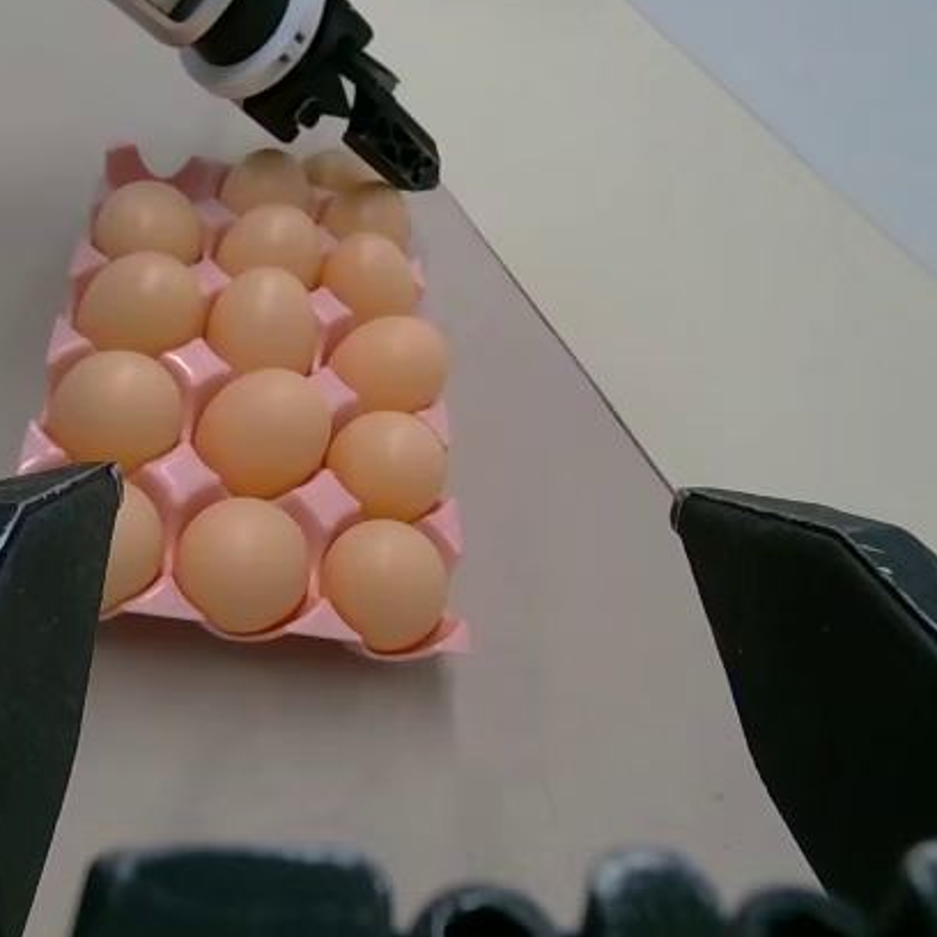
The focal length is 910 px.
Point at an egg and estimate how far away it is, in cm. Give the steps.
Position in the image: (242, 563)
Endpoints: (197, 516), (293, 612)
Apparent size = sqrt((293 - 197)**2 + (612 - 516)**2) = 136 px
Physical size ~ 3.9 cm
Depth = focal length * physical size / apparent size = 910 * 3.9 / 136 = 26.1 cm
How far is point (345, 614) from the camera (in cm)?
26.3
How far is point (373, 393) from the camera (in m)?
0.325
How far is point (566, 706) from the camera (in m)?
0.294
